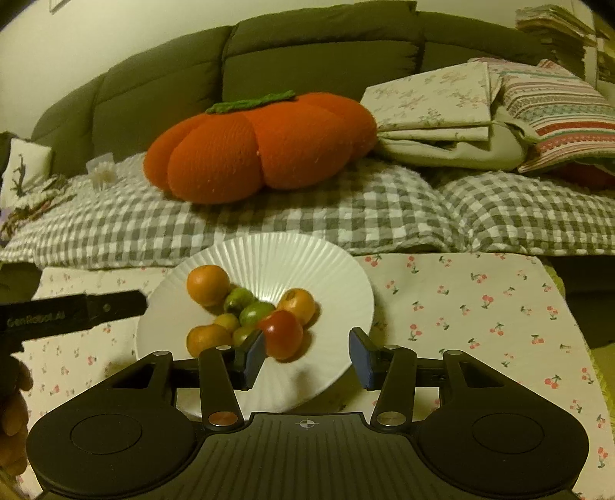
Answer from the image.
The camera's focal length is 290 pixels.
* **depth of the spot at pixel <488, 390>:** 6.0 centimetres
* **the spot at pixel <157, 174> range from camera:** 34.5 centimetres
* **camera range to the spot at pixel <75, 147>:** 78.6 centimetres
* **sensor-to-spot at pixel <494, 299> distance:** 24.4 centimetres
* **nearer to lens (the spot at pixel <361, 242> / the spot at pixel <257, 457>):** the spot at pixel <257, 457>
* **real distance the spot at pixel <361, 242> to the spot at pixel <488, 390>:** 25.8 centimetres
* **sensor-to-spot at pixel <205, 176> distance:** 30.6 centimetres
